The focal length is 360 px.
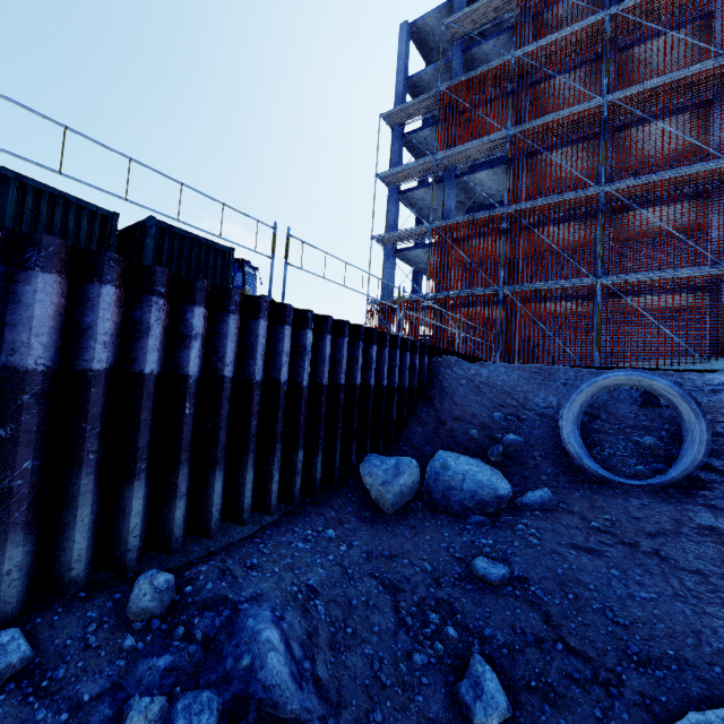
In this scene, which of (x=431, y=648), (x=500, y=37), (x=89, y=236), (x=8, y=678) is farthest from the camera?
(x=500, y=37)

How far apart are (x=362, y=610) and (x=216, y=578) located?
1.72 meters

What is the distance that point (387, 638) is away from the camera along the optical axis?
13.2 feet

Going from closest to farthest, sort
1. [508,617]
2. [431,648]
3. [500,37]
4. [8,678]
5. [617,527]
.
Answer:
[8,678] → [431,648] → [508,617] → [617,527] → [500,37]

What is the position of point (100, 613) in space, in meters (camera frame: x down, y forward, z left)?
(2.43, 3.49, 2.52)

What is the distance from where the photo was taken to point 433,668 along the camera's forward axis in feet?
12.5

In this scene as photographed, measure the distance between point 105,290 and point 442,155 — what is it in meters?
20.9

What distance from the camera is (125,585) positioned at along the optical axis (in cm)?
383

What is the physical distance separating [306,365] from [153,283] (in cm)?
264

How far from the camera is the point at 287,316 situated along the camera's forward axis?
19.0ft

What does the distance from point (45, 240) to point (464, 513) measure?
6702mm

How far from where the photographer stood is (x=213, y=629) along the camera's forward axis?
3.51m

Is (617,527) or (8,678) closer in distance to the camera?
(8,678)

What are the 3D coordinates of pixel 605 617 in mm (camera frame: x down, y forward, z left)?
(2929, 4156, -2799)

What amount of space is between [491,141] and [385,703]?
22.5 meters

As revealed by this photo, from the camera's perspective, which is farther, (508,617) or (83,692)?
(508,617)

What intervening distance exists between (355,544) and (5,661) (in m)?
3.65

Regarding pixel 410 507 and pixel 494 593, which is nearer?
pixel 494 593

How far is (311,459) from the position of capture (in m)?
6.41

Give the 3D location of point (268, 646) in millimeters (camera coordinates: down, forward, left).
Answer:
(2628, 3344, 862)

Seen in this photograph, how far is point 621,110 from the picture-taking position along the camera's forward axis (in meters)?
16.3

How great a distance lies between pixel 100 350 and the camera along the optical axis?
373 cm

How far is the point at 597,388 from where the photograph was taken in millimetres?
8250
